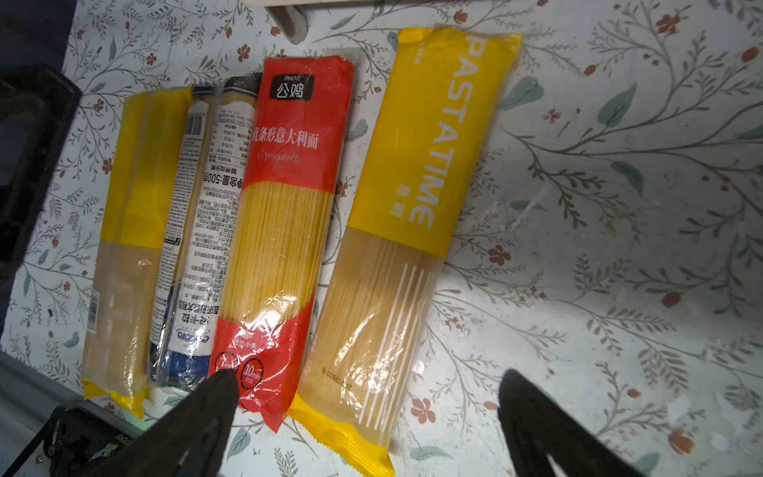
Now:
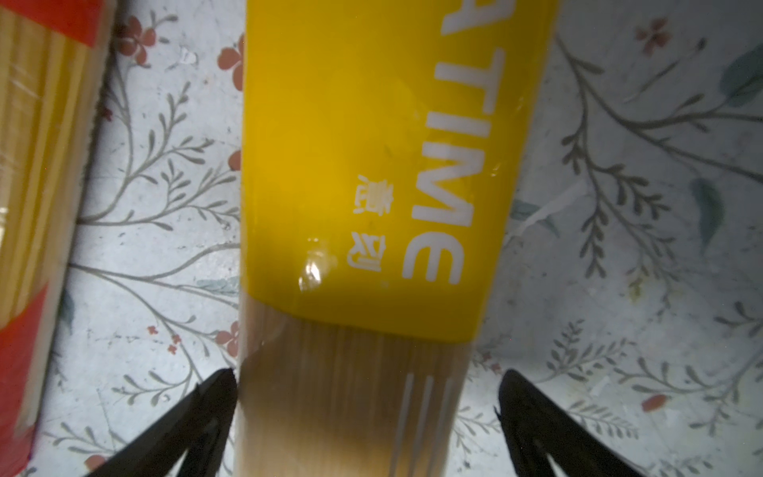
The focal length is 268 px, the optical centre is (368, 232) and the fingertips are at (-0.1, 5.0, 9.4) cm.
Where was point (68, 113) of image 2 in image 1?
[324, 220]
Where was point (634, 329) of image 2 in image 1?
[624, 251]
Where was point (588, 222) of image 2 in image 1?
[561, 200]
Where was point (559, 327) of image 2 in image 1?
[573, 261]
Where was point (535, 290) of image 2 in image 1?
[547, 243]
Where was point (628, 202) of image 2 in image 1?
[578, 184]
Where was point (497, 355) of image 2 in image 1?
[540, 287]
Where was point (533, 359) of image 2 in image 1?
[565, 285]
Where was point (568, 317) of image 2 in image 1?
[575, 254]
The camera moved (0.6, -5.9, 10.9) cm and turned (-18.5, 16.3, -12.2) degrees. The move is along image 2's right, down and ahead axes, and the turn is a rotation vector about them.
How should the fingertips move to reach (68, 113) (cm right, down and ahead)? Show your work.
Same point in image 1: (324, 220)
Lens distortion: small
Corrected for the turn = (324, 220) rotated by (18.5, -16.3, 12.2) degrees = (247, 103)
Disparity in x = 247 - 68 = 179 px
Pixels from centre = 247 - 368 = -121 px
Depth = (focal length * move right - pixels from centre * move ahead) / disparity = (268 * 0.6 - (-121) * 10.9) / 179 = (160.8 - (-1318.9)) / 179 = 1479.7 / 179 = 8.3 cm
Right of the camera ~ -9.3 cm
Down from the camera ~ -3.5 cm
From the fingertips = (right, down, depth) - fingertips = (-9.3, -3.5, 8.3) - (-0.1, 5.0, 9.4) = (-9.2, -8.5, -1.1) cm
Between the fingers? no
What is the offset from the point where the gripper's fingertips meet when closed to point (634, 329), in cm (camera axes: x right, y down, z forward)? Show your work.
Same point in image 1: (624, 251)
Lens distortion: small
Corrected for the turn = (624, 251) rotated by (18.5, -16.3, 12.2) degrees = (508, 205)
Disparity in x = 508 - 634 = -126 px
Pixels from centre = 508 - 368 = 140 px
Depth = (focal length * move right - pixels from centre * move ahead) / disparity = (268 * 0.6 - 140 * 10.9) / (-126) = (160.8 - 1526) / (-126) = -1365.2 / (-126) = 10.8 cm
Right of the camera ~ 10.8 cm
Down from the camera ~ 3.7 cm
From the fingertips = (right, down, depth) - fingertips = (10.8, 3.7, 10.8) - (-0.1, 5.0, 9.4) = (10.9, -1.3, 1.4) cm
Between the fingers? no
